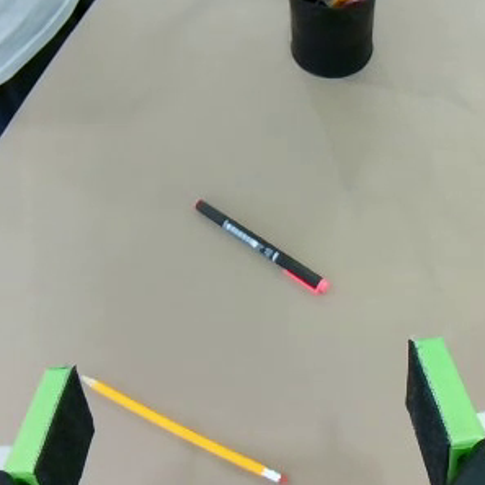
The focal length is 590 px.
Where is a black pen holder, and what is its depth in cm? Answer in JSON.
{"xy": [333, 15], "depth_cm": 48.2}
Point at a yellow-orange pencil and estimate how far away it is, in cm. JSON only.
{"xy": [183, 431], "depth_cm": 43.5}
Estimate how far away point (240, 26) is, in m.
0.603
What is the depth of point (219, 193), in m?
0.525
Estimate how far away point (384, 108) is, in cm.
54.1
